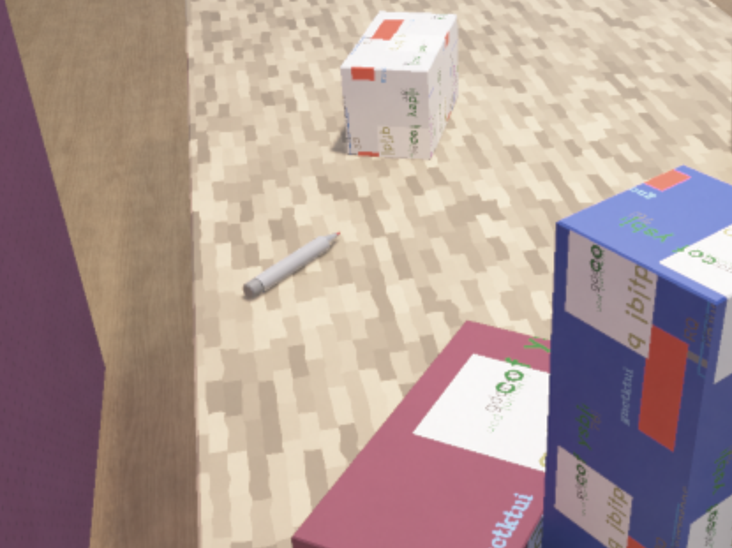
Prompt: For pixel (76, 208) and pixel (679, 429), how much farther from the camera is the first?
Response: 237.0 centimetres

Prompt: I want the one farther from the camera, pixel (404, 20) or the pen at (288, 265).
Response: pixel (404, 20)

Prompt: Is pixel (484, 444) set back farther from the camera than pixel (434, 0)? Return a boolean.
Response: false

